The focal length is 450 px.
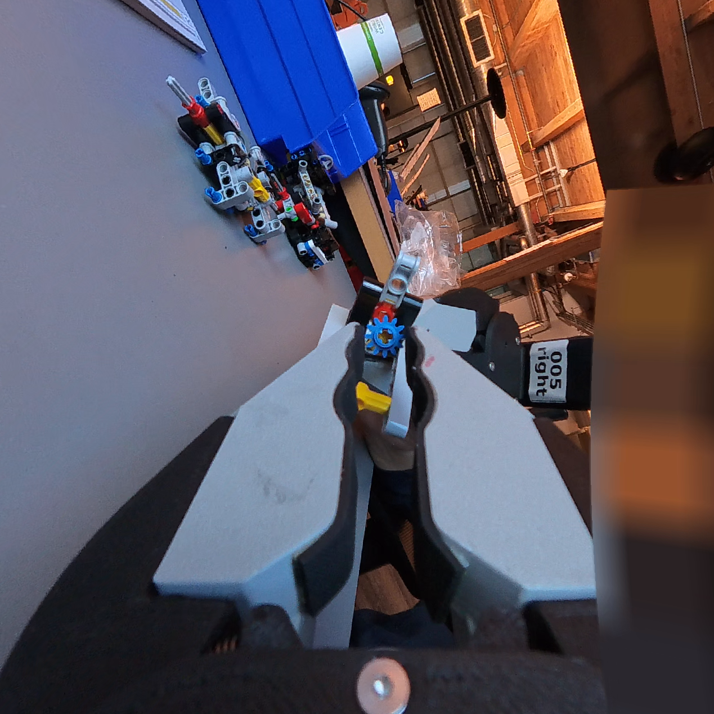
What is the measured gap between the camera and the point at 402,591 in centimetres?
59.7

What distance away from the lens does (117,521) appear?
75mm

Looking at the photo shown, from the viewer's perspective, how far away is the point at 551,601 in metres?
0.060

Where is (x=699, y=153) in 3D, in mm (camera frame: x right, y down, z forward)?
(2486, -1465, 3164)

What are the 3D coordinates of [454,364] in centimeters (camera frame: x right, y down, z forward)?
(2.5, 0.2, 11.1)

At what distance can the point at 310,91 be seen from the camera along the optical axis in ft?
1.337

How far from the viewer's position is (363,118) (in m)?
0.592

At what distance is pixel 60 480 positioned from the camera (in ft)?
0.378

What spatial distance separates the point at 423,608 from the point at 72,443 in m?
0.330

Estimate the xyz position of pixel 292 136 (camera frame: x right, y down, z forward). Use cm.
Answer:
(-5.6, -19.7, 42.1)

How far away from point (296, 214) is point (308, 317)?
0.291 ft

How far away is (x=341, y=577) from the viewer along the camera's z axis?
0.250ft

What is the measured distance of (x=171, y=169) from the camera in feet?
0.791

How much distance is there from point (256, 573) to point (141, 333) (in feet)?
0.410

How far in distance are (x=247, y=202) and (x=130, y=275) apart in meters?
0.121

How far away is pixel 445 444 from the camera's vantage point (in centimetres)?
8.7

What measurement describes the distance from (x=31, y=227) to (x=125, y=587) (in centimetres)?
11.8
